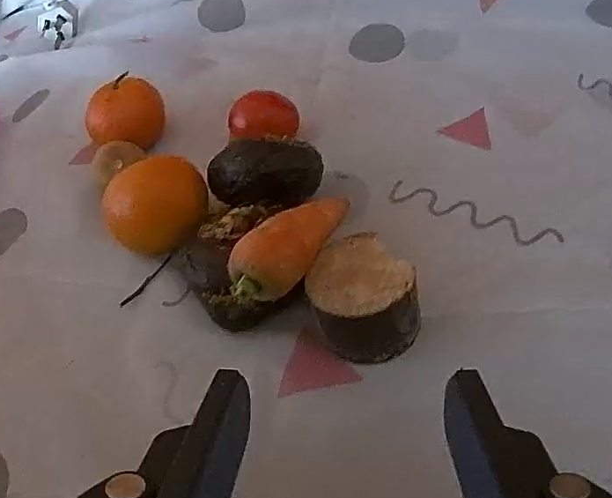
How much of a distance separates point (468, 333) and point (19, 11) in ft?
1.684

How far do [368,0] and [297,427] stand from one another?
231mm

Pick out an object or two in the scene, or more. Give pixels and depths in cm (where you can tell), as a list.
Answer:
- kiwi (117,159)
- tomato (264,114): 22.1 cm
- avocado (265,171): 18.6 cm
- carrot (287,244): 15.2 cm

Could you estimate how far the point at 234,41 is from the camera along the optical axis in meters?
0.296

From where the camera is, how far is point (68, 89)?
0.298 m

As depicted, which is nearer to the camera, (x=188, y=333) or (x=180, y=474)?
(x=180, y=474)

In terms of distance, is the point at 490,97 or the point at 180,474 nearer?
the point at 180,474

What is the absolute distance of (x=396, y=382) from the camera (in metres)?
0.155

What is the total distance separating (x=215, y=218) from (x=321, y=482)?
9.4 cm

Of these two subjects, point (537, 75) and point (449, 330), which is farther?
point (537, 75)

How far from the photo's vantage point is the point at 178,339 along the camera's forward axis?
0.583 feet

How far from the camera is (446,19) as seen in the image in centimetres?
27.0

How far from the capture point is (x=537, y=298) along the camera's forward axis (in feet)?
0.535

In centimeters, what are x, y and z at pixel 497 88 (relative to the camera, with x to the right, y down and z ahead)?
(8.9, -7.5, 23.3)

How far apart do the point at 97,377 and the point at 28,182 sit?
12.9 centimetres

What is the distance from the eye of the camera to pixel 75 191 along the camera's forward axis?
9.31 inches

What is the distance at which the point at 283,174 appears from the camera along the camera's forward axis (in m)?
0.186

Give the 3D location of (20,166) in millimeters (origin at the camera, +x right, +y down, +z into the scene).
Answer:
(-154, -43, 260)
